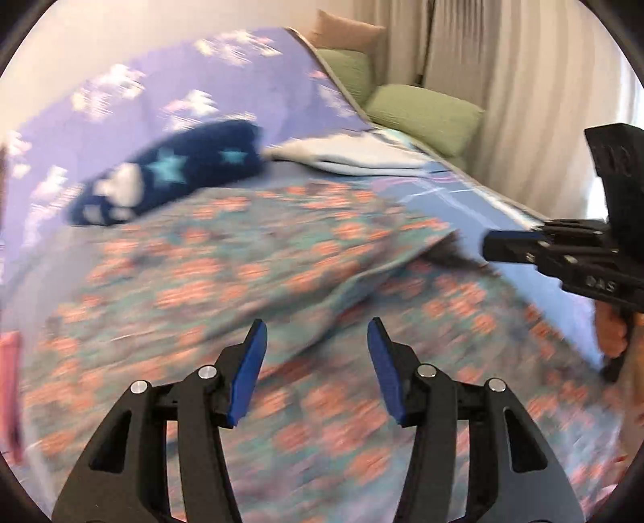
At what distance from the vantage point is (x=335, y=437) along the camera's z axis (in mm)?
114

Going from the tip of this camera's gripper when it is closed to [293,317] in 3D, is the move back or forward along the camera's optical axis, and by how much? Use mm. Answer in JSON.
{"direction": "forward", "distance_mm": 34}

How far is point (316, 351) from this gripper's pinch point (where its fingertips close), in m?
0.032

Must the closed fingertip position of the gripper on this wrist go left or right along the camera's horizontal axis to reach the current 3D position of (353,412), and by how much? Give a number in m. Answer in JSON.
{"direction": "right", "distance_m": 0.021}

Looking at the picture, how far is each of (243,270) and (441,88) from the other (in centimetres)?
128.8

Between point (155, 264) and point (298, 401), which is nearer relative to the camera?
point (298, 401)

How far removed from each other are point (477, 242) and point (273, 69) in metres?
0.999

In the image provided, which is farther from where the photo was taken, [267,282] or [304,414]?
[267,282]

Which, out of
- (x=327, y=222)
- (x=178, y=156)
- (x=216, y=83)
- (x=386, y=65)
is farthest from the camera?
(x=386, y=65)

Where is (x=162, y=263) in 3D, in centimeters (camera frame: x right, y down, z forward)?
(-15.0, 0.1, 20.3)

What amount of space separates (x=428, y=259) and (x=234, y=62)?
104.9 cm

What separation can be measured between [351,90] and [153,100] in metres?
0.896

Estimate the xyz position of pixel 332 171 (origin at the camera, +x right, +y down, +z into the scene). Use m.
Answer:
(0.018, -0.123, 0.319)

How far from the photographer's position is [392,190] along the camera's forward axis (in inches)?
12.26

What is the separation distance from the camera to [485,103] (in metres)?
0.764

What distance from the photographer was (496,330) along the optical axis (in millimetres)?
156

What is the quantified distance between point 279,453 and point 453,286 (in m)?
0.182

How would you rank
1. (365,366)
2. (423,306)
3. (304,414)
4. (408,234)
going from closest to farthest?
(304,414), (365,366), (423,306), (408,234)

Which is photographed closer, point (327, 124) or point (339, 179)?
point (339, 179)

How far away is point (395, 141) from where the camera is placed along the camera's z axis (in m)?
0.637

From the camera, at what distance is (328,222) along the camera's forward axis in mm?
232

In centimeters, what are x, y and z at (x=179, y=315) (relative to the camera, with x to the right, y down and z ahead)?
(-11.0, 4.2, 16.9)

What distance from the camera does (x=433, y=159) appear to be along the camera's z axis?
562 millimetres

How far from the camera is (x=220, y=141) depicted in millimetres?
282

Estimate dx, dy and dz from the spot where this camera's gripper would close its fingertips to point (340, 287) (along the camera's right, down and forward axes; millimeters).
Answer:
(15, -18, 36)

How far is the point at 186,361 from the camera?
143 millimetres

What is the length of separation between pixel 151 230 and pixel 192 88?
0.772 m
